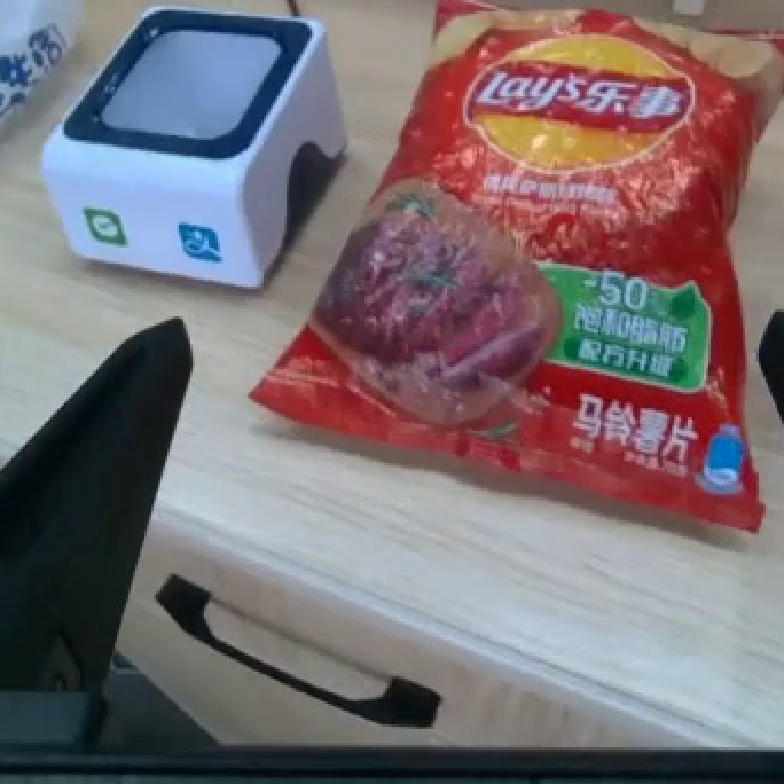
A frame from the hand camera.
Input: What would you say the width of the white box scanner at column 191, row 154 is?
[A] 0.06m
[B] 0.11m
Output: B
Input: Hey, which is nearer the camera, the chip bag at column 516, row 345 or the white box scanner at column 191, row 154?
[A] the chip bag
[B] the white box scanner
Output: A
Input: What is the Euclidean distance between the chip bag at column 516, row 345 and the white box scanner at column 191, row 154?
[A] 0.24m
[B] 0.10m
[C] 0.15m
[D] 0.06m
Output: C
